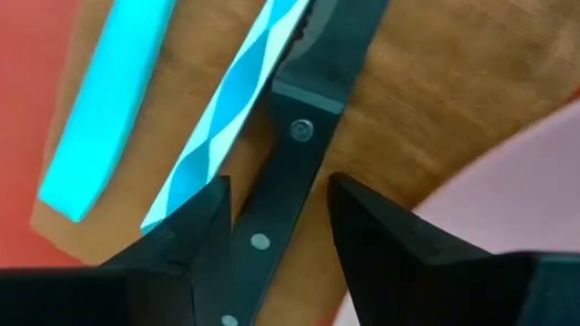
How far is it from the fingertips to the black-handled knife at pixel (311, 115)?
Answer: 2.8 centimeters
